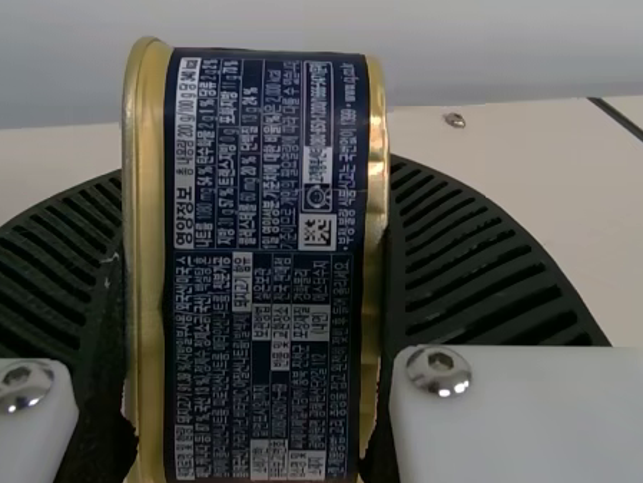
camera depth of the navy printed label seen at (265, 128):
0.099 m
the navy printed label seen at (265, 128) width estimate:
0.035 m
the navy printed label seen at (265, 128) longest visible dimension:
0.080 m
